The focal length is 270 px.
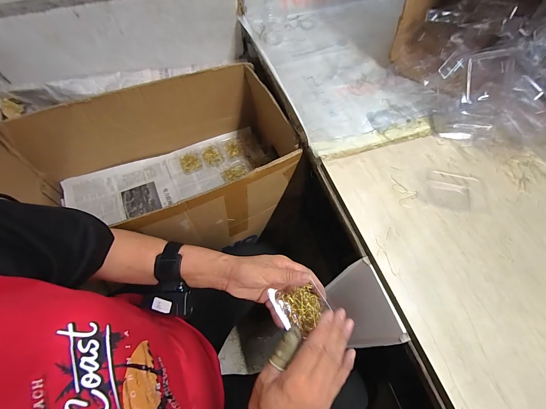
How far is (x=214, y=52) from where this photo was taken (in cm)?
77.2

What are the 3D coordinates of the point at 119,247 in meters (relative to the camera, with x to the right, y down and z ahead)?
(-0.212, 0.059, 0.373)

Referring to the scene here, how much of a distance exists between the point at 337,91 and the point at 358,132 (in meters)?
0.119

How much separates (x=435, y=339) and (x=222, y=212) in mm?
404

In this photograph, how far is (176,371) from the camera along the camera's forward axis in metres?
0.363

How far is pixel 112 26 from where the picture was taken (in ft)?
2.142

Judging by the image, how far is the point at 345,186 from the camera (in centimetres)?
46.9

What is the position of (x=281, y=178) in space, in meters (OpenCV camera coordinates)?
(0.017, -0.054, 0.571)

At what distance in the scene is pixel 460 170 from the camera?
473mm

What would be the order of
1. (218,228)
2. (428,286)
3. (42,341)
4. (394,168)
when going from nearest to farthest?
(42,341), (428,286), (394,168), (218,228)

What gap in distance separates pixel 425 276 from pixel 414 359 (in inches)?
4.30

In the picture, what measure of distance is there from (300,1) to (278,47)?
0.165 m

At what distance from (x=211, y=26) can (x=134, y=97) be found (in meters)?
0.283

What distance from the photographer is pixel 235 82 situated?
719 mm

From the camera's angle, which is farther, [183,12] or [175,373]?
[183,12]

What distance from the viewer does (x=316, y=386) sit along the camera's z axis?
27.6 cm

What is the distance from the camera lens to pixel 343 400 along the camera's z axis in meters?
0.442

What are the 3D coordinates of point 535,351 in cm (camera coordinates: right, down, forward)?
(32.4, 18.2, 33.4)

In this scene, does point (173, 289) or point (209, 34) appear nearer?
point (173, 289)

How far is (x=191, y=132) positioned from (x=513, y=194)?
2.482ft

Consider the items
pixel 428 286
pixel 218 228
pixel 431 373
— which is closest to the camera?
pixel 431 373

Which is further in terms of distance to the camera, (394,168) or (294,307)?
(394,168)

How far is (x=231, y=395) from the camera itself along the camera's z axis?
1.579 ft
